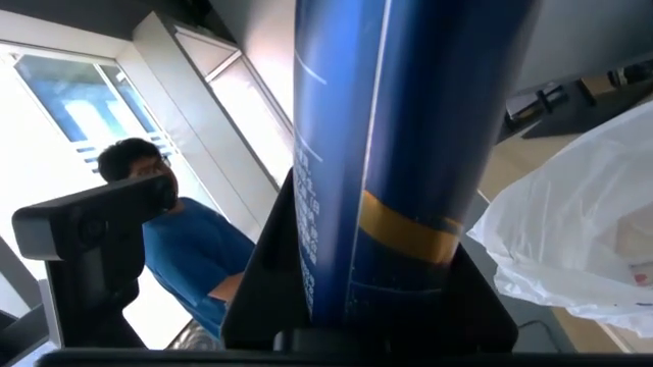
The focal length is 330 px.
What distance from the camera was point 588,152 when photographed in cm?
34.6

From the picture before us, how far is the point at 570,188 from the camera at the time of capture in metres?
0.356

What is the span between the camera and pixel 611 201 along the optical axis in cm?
35.7

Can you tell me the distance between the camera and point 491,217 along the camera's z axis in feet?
1.246

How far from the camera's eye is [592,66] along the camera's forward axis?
2.177ft

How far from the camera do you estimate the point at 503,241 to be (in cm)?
37.0

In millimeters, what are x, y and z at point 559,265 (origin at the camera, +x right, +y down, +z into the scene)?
(257, 89, 366)

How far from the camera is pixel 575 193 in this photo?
35.7cm

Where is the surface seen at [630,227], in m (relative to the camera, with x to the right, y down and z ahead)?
(0.337, 0.048, 0.368)

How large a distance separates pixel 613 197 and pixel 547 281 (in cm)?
11.7

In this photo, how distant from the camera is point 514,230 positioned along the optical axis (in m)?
0.369

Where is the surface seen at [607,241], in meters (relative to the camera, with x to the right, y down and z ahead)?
(0.313, 0.062, 0.369)

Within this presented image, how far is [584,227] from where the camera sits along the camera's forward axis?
1.205 ft
